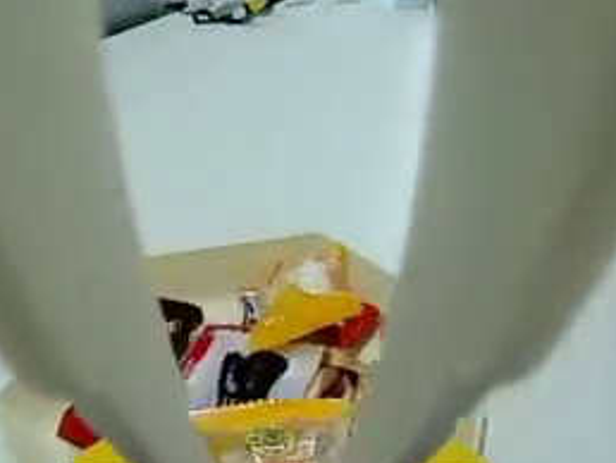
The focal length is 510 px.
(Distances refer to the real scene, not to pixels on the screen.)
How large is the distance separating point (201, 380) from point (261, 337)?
3.2 centimetres

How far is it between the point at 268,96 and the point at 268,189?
226 millimetres

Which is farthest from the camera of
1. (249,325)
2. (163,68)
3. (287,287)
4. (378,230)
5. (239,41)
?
(239,41)

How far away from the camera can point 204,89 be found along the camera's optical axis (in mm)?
624

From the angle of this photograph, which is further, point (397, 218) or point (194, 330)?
point (397, 218)

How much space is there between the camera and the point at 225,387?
0.634ft

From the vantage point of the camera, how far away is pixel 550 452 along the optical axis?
0.19m

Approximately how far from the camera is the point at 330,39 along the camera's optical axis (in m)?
0.83

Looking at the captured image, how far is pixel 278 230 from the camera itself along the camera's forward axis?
343 mm

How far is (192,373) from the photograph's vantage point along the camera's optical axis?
213mm

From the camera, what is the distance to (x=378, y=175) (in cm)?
40.0

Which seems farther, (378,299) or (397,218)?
(397,218)

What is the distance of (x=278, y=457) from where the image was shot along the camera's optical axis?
0.12 meters

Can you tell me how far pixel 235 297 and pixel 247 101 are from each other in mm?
356

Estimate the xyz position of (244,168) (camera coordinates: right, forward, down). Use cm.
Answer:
(-5.4, 42.5, -5.4)

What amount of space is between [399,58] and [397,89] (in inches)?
5.84

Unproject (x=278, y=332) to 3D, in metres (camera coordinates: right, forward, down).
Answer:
(-0.013, 0.217, 0.044)

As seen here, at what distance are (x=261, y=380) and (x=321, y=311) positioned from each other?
0.136ft

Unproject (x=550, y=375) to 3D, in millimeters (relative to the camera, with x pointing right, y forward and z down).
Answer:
(121, 222, 72)

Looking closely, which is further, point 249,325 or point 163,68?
point 163,68

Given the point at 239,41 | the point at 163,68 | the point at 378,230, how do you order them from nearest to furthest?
1. the point at 378,230
2. the point at 163,68
3. the point at 239,41

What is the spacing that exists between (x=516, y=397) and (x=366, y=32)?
2.559 feet

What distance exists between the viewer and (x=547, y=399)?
210 mm
